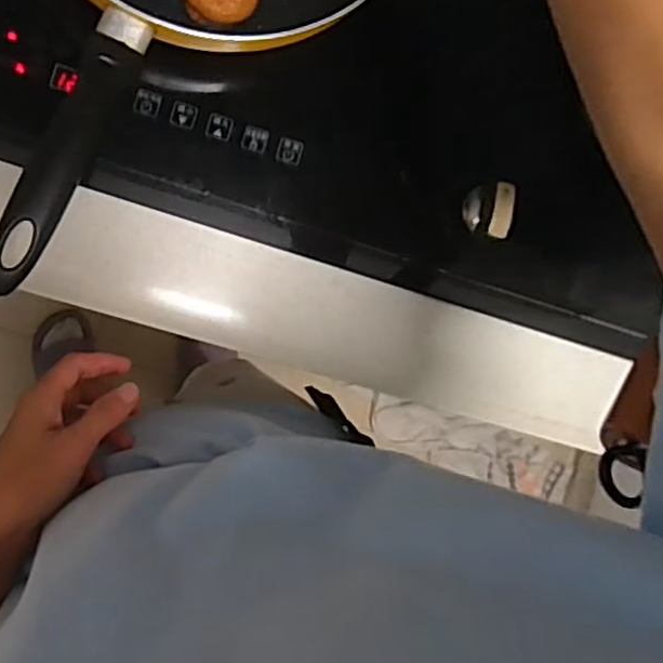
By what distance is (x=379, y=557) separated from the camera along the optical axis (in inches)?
12.07

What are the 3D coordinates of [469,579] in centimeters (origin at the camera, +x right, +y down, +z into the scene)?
(4.4, 8.6, 27.6)

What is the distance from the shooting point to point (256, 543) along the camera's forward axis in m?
0.329

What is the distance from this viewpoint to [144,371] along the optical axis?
130.9 cm

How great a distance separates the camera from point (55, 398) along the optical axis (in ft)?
1.337

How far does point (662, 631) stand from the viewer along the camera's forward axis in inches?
8.68

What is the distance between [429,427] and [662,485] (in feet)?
3.783

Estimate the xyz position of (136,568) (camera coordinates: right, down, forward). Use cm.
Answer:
(-8.7, 10.1, 30.3)

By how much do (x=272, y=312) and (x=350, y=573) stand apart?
0.809 ft

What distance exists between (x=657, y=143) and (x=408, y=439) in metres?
1.130

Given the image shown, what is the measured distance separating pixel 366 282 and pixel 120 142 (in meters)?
0.204

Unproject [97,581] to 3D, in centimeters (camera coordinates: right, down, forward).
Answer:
(-10.1, 10.4, 29.0)

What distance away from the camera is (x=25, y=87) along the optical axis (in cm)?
43.0

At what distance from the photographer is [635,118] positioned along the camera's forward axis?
0.294 metres

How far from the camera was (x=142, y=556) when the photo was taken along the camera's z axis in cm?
31.1

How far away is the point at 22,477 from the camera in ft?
1.198
